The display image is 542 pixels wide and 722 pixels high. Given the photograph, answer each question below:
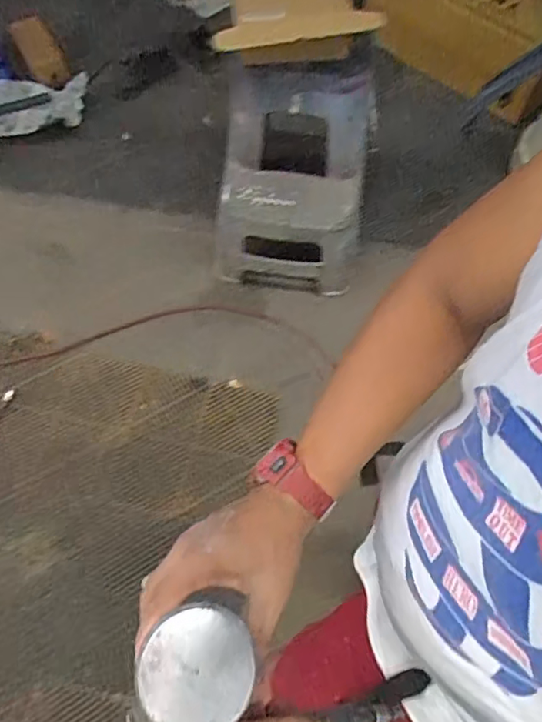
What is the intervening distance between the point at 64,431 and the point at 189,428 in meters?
0.34

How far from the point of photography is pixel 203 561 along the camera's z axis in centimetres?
44.2

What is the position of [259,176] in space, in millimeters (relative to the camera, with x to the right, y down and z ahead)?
(-32, -520, 1587)

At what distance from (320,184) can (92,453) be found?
980 millimetres

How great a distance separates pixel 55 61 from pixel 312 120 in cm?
95.8

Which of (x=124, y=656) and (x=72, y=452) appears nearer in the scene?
(x=124, y=656)

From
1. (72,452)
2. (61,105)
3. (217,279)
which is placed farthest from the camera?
(61,105)

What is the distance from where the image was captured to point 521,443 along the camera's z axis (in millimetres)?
303

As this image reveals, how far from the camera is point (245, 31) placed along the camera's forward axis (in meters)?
1.27

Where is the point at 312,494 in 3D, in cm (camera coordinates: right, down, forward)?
(3.5, 11.2, 47.3)

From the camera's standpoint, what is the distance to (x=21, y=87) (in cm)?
217.3

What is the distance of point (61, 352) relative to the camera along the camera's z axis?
1.61 metres

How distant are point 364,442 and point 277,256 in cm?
123.8

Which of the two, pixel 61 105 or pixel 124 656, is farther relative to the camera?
pixel 61 105

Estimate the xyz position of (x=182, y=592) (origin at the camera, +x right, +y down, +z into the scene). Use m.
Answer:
(-0.069, 0.180, 0.437)

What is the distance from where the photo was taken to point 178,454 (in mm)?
1536

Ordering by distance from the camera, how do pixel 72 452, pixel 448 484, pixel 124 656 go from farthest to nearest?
1. pixel 72 452
2. pixel 124 656
3. pixel 448 484

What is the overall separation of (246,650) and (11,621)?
119.1 cm

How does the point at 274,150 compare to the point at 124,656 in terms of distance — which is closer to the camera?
the point at 124,656

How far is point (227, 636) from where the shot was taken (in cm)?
38.3

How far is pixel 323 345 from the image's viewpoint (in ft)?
5.95

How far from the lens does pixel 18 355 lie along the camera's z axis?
160.5cm

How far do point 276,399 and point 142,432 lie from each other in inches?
15.22
